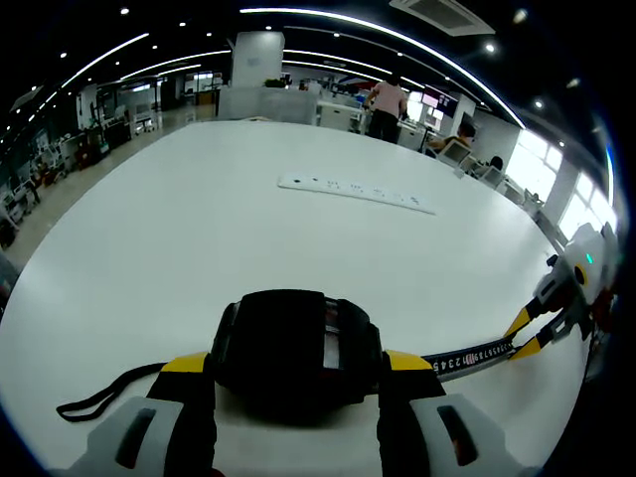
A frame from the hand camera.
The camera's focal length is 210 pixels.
From where the picture was taken, the surface at (371, 125) is about 2460 mm away.
Looking at the surface at (145, 179) and the surface at (140, 226), the camera sits closer to the surface at (140, 226).
The z-distance from the camera to the surface at (365, 329) is 84 mm.
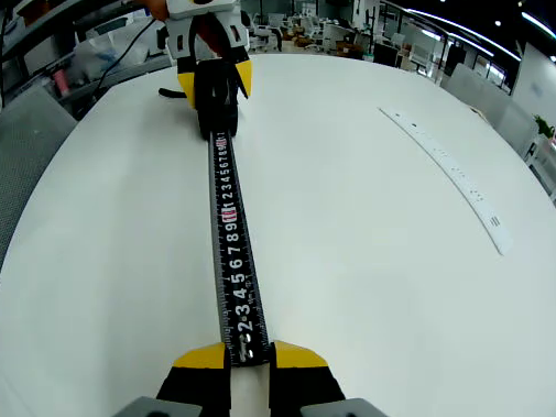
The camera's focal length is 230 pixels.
From where the picture was taken, the surface at (385, 228) is about 182 mm away.
Looking at the surface at (292, 143) and the surface at (361, 361), the camera sits closer to the surface at (361, 361).
The z-distance from the camera to the surface at (235, 216) is 163 mm.
